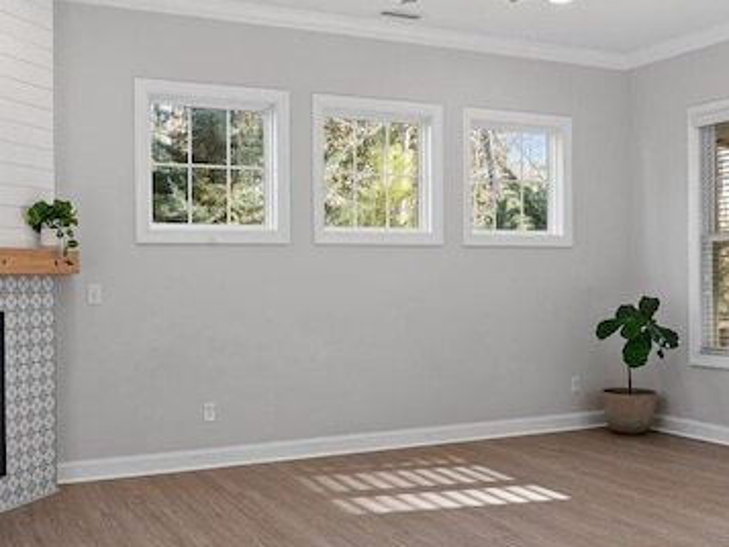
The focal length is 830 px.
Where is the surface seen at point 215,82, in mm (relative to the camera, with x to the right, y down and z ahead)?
(-959, -1225, 5349)

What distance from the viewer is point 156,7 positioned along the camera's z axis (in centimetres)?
515

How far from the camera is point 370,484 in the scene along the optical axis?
4873 millimetres

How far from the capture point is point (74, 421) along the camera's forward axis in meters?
4.88

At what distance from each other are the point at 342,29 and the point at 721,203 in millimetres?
3080

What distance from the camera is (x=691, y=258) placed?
20.9 feet

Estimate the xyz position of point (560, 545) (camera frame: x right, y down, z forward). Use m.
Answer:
(0.88, 1.23, 3.78)

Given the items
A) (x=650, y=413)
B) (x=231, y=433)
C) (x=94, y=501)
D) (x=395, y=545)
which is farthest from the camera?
(x=650, y=413)

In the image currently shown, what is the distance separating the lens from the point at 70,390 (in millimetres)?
4865

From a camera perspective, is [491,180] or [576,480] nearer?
[576,480]

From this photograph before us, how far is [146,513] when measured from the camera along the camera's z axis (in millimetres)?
4257

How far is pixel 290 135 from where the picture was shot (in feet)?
18.3

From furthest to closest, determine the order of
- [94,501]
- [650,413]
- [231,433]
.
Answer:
[650,413] → [231,433] → [94,501]

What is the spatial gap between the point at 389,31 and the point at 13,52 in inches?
101

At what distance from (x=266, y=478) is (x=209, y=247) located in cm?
149

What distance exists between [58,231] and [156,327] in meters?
0.86

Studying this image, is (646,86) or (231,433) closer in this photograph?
(231,433)

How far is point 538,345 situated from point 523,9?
98.3 inches

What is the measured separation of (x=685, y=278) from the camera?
21.0ft

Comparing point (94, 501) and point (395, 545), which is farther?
point (94, 501)

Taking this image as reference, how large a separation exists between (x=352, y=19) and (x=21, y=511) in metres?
3.72

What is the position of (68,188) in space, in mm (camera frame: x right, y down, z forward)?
(-1753, -501, 4901)

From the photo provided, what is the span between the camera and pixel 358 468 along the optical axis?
527cm
